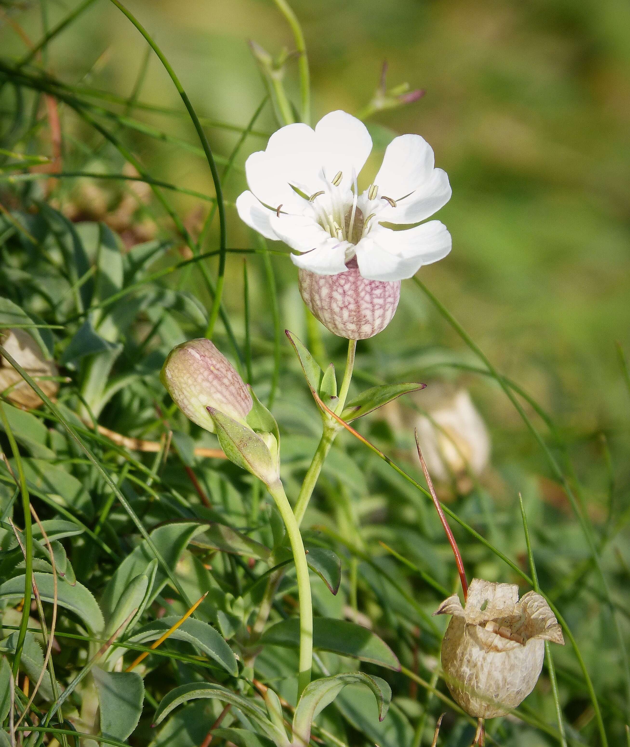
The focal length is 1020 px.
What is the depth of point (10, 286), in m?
0.154
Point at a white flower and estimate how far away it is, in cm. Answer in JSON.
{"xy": [335, 205], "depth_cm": 13.1}
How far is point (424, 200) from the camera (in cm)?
12.6
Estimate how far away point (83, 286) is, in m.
0.160
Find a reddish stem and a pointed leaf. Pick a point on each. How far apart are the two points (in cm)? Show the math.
Reddish stem: at (444, 521), depth ≈ 12.6 cm
Pointed leaf: at (335, 639), depth ≈ 12.8 cm
Difference across the image ≈ 2.0 cm
Depth difference = 12.8 - 12.6 = 0.2 cm
Total distance = √(difference across the image² + depth difference²) = √(2.0² + 0.2²) = 2.0 cm
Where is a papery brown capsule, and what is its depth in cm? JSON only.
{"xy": [495, 645], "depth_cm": 11.8}
